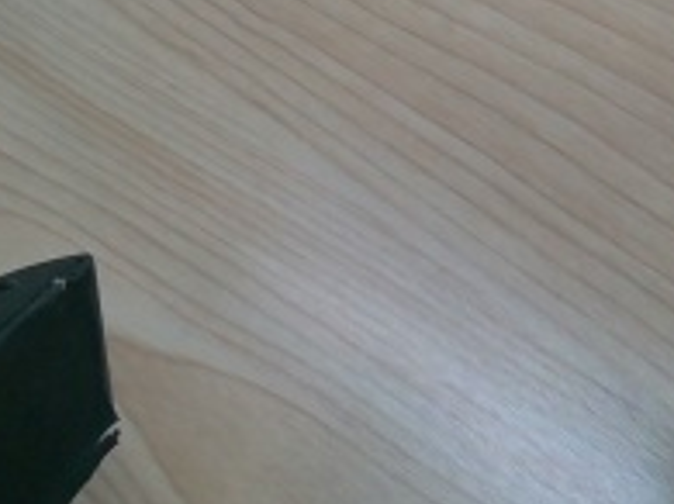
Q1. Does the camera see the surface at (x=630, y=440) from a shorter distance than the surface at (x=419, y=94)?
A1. Yes

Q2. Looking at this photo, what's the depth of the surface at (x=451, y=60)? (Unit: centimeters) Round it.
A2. 16 cm

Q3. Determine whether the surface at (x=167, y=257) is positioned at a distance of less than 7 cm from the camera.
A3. No

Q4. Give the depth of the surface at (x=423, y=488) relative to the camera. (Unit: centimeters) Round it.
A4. 12 cm

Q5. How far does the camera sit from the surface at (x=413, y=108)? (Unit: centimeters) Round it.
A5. 16 cm

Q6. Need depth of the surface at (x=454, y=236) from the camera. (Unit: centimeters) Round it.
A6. 14 cm

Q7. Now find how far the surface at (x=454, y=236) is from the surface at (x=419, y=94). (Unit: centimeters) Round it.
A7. 4 cm

